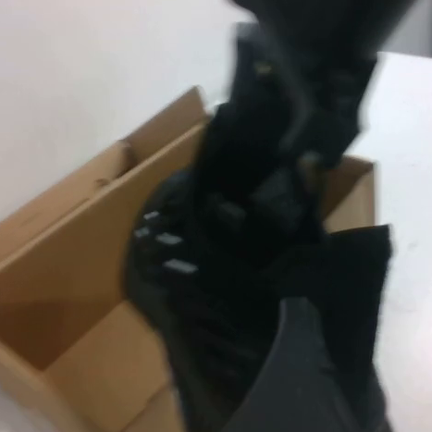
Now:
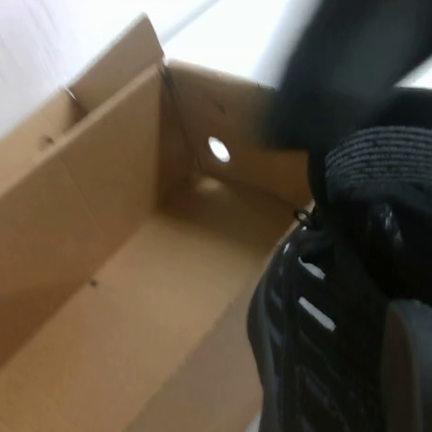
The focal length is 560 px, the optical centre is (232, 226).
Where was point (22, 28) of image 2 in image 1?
[90, 91]
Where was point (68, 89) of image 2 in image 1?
[125, 142]
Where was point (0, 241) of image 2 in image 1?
[71, 258]
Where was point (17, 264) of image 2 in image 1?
[81, 278]
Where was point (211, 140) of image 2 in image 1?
hidden
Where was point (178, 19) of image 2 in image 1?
[216, 88]
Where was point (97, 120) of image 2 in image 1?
[152, 166]
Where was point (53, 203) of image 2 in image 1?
[113, 231]
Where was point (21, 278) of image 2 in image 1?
[84, 291]
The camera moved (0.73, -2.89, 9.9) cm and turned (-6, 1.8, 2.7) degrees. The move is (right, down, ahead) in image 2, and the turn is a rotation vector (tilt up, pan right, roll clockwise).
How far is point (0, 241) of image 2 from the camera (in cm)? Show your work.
Same point in image 1: (71, 258)
Lens distortion: small
Without the rotation = (71, 258) rotated by (6, -1.8, -2.7) degrees = (52, 207)
Shift in x = 52 - 0 = 52 px
Pixels from centre = 52 - 232 = -180 px
Depth = (focal length * move right - pixels from centre * move ahead) / shift = (560 * 0.73 - (-180) * 9.9) / 52 = (408.8 - (-1782)) / 52 = 2190.8 / 52 = 42.1 cm
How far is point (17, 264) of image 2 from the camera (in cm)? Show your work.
Same point in image 1: (81, 278)
Lens distortion: small
Without the rotation = (81, 278) rotated by (6, -1.8, -2.7) degrees = (64, 227)
Shift in x = 64 - 17 = 47 px
Pixels from centre = 64 - 232 = -168 px
Depth = (focal length * move right - pixels from centre * move ahead) / shift = (560 * 0.73 - (-168) * 9.9) / 47 = (408.8 - (-1663.2)) / 47 = 2072 / 47 = 44.1 cm
